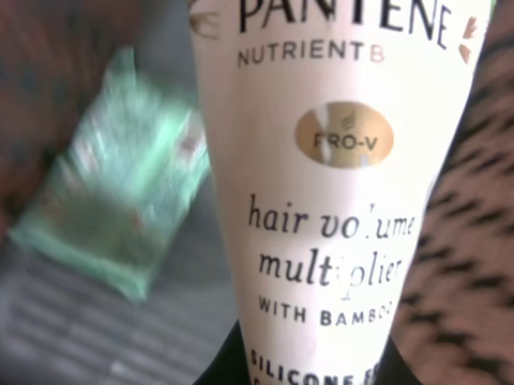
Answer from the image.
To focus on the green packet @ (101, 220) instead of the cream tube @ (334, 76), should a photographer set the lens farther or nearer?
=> farther
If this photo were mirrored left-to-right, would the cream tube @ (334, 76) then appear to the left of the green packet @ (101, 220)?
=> yes
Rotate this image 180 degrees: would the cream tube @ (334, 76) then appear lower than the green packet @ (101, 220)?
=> yes
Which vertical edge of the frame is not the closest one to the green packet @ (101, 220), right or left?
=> right
